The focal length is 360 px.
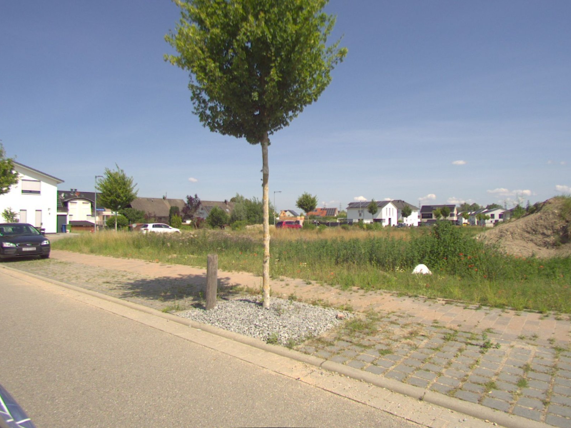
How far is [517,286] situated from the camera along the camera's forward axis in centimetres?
704

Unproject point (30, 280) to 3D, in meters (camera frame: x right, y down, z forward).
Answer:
(-6.74, 1.72, 9.24)

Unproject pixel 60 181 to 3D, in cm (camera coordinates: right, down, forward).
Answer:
(-2445, -344, 3813)

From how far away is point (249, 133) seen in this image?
5343 mm

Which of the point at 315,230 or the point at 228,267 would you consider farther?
the point at 315,230

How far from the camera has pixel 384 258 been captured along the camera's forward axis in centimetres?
935

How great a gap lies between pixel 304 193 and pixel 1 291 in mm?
48133

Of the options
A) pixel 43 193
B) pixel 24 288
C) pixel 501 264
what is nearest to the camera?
pixel 501 264

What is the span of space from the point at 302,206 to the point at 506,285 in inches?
1842

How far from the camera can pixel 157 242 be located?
727 inches

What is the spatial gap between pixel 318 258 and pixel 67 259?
10497 mm

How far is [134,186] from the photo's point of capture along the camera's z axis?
3329cm

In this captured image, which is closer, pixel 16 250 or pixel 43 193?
pixel 16 250

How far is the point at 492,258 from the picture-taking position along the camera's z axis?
8983 millimetres

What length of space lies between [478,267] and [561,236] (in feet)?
9.65

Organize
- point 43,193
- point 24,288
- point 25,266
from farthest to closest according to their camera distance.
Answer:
1. point 43,193
2. point 25,266
3. point 24,288

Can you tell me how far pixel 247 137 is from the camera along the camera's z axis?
5.45 metres

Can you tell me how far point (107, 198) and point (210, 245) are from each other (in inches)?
819

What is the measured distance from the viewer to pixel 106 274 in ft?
32.3

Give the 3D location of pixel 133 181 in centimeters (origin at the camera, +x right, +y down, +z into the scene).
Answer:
(-1422, -301, 3295)

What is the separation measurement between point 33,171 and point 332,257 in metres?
38.0

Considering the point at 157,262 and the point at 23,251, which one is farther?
the point at 23,251

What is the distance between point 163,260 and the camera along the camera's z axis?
42.9ft
